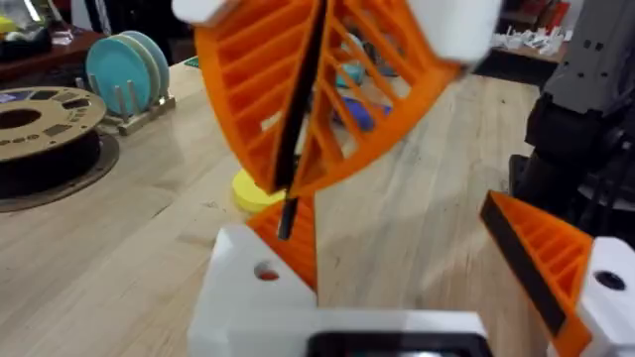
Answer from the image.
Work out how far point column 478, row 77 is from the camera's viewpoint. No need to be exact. about 87 cm
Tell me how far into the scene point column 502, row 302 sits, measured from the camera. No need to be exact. about 34 cm
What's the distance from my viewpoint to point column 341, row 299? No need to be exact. about 34 cm
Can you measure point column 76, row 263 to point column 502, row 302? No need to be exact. about 41 cm
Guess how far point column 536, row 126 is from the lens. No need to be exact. about 40 cm
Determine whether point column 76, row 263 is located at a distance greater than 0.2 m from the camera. yes
